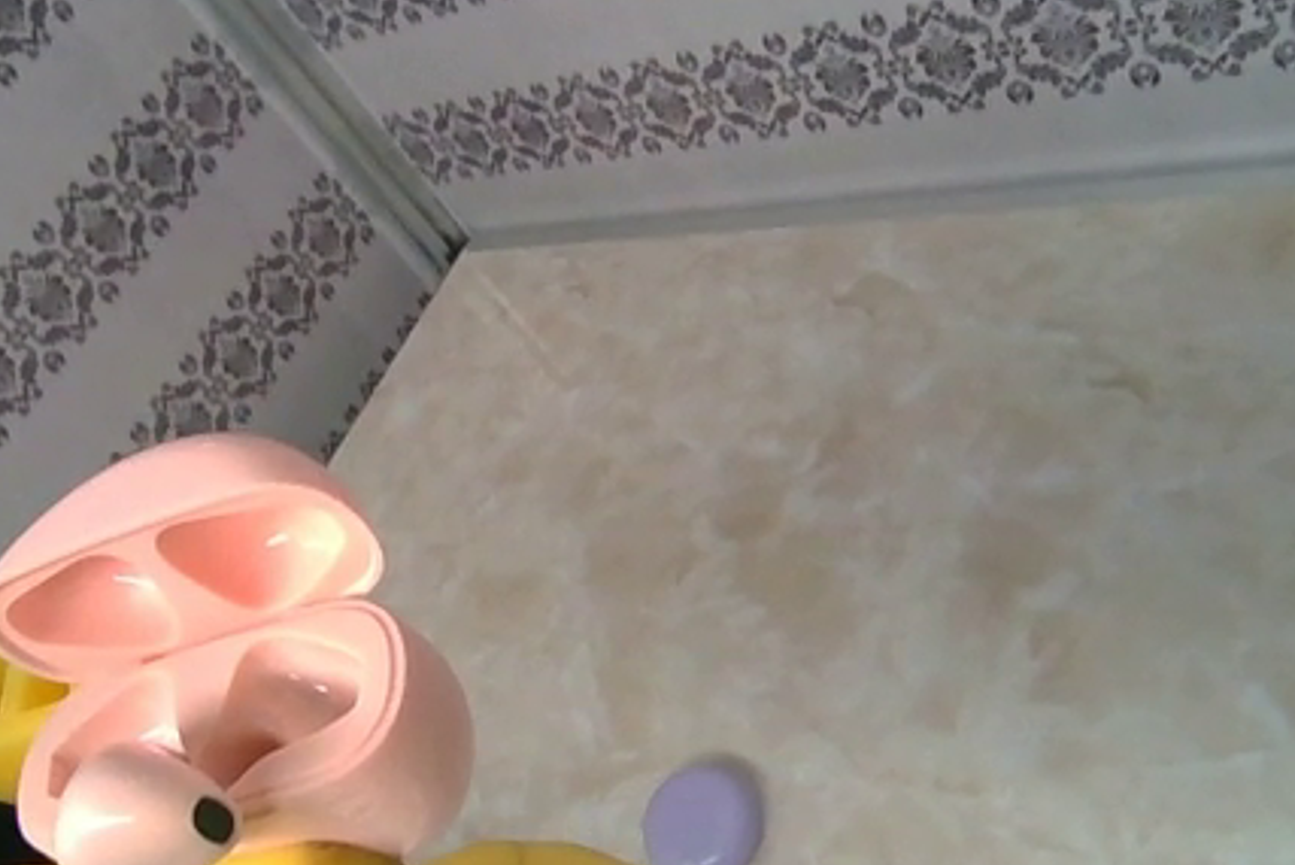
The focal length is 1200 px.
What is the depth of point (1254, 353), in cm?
49.2
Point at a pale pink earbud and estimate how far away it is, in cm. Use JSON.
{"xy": [144, 820], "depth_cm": 10.9}
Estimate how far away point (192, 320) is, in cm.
83.9
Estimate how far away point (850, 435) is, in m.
0.588
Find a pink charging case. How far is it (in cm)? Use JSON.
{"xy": [253, 705], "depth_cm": 12.4}
